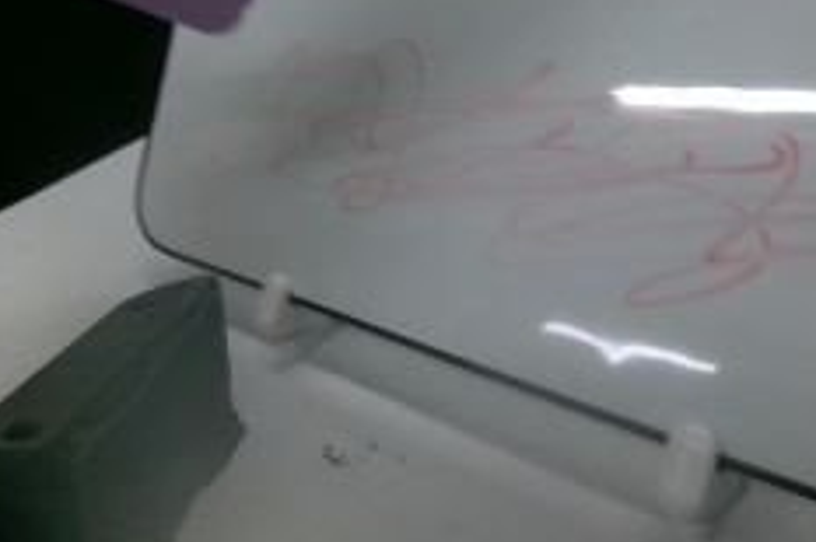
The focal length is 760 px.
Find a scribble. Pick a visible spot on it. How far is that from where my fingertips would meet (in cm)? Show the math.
Where the fingertips would meet: at (535, 305), depth ≈ 11.2 cm
Scribble: at (702, 201), depth ≈ 19.7 cm
Forward = object depth − fingertip depth = 19.7 − 11.2 = 8.5 cm
Right of the fingertips ≈ 5.0 cm
Down from the fingertips ≈ -2.2 cm
Straight-line distance = √(forward² + right² + down²) = √(8.5² + 5.0² + (-2.2)²) = 10.1 cm
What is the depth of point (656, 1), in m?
0.211
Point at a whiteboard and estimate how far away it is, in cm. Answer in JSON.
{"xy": [628, 92], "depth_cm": 21.3}
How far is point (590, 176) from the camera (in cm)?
21.7
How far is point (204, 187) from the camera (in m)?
0.328
